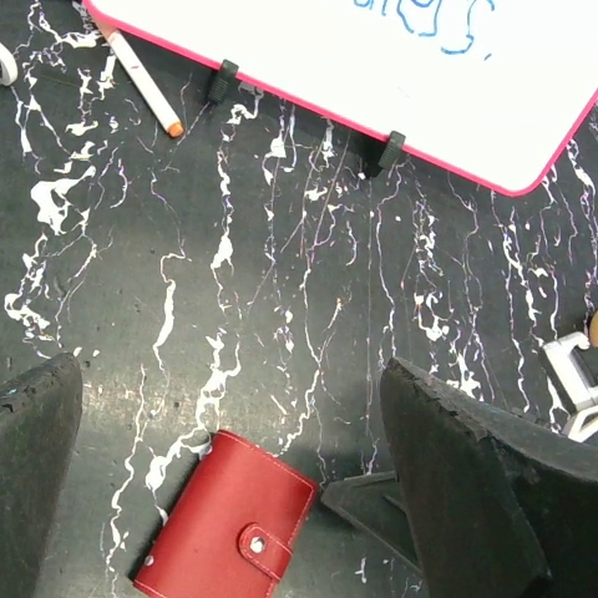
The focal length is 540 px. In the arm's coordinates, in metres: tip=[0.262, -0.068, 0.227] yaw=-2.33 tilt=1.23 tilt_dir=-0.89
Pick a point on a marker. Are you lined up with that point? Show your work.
Marker: at (161, 109)
Going straight down, the gripper lands at: (112, 434)
Offset right in the image ≈ 0.015 m
Offset up in the image ≈ 0.239 m
Image right, in the arm's axes = (cos(yaw), sin(yaw)) = (cos(-2.33), sin(-2.33)) = (-0.688, -0.725)
Image up, in the arm's axes = (-sin(yaw), cos(yaw)) = (0.725, -0.688)
Move = offset right * image right + offset up * image up = 0.015 * (-0.688, -0.725) + 0.239 * (0.725, -0.688) = (0.163, -0.175) m
New position = tip + move = (0.262, -0.068) + (0.163, -0.175) = (0.425, -0.243) m
Length of the move = sqrt(0.163^2 + (-0.175)^2) = 0.239 m
Lined up (within 0.02 m)? 0.239 >= 0.02, so no
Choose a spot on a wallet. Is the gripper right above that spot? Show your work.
Wallet: at (219, 555)
Going straight down, the gripper lands at: (112, 434)
Offset right in the image ≈ 0.065 m
Offset up in the image ≈ -0.069 m
Image right, in the arm's axes = (cos(yaw), sin(yaw)) = (cos(-2.33), sin(-2.33)) = (-0.688, -0.725)
Image up, in the arm's axes = (-sin(yaw), cos(yaw)) = (0.725, -0.688)
Move = offset right * image right + offset up * image up = 0.065 * (-0.688, -0.725) + (-0.069) * (0.725, -0.688) = (-0.095, 0.000) m
New position = tip + move = (0.262, -0.068) + (-0.095, 0.000) = (0.167, -0.068) m
Length of the move = sqrt((-0.095)^2 + 0.000^2) = 0.095 m
Lined up (within 0.02 m)? 0.095 >= 0.02, so no
